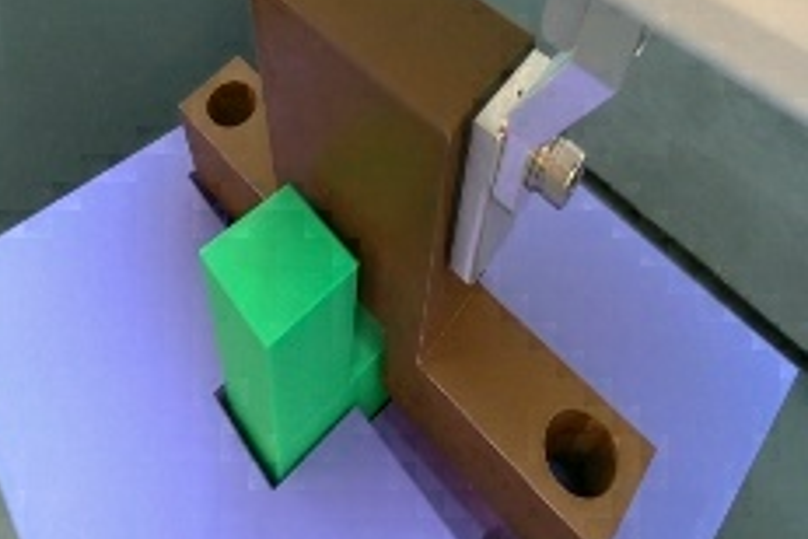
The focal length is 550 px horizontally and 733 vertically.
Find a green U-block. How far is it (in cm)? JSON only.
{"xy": [295, 344], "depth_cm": 14.0}
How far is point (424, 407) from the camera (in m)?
0.176
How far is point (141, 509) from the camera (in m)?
0.163
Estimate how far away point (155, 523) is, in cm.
16.1
